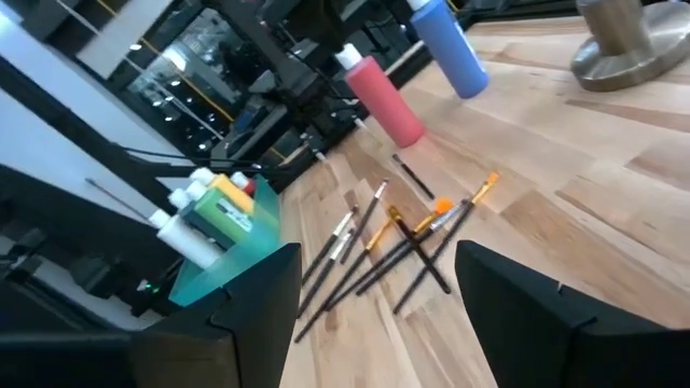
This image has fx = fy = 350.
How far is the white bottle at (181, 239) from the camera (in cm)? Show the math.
Real span ≈ 4.5 cm
Opposite edges: (175, 249), (191, 228)
Span in the image = √((191 - 175)² + (249 - 228)²) = 26 px
Depth = focal length · real span / span in the image = 350 · 4.5 / 26 = 60.6 cm
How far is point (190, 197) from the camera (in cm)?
54.0
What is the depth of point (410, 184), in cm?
45.1
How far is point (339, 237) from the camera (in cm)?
47.4
